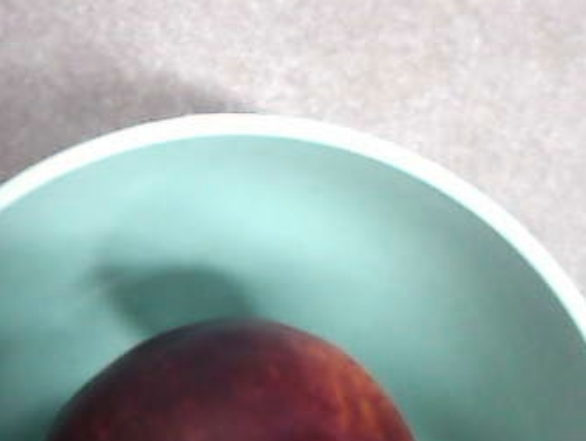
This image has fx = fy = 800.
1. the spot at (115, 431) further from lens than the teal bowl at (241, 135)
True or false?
False
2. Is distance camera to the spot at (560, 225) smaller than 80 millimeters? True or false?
False
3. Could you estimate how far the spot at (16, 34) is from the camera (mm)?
I'd say 172 millimeters.
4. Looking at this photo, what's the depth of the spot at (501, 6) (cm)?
Depth: 19.0 centimeters.
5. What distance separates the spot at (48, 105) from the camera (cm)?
17.1 centimeters or so.
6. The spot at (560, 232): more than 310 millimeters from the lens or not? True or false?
False
